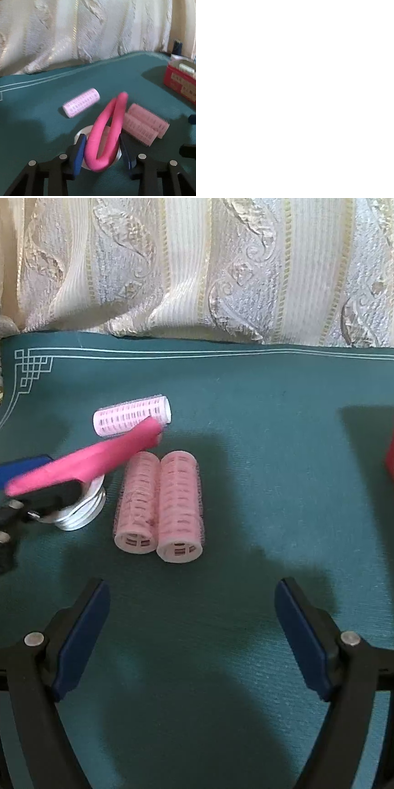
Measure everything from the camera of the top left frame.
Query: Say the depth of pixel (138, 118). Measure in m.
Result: around 0.151 m
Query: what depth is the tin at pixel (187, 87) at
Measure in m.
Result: around 0.186 m
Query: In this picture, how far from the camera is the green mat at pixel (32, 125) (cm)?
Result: around 18.6 cm
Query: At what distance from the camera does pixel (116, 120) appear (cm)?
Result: around 12.2 cm
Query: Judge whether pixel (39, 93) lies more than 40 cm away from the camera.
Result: no
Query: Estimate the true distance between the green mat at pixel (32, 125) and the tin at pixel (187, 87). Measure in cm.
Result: around 36.1 cm
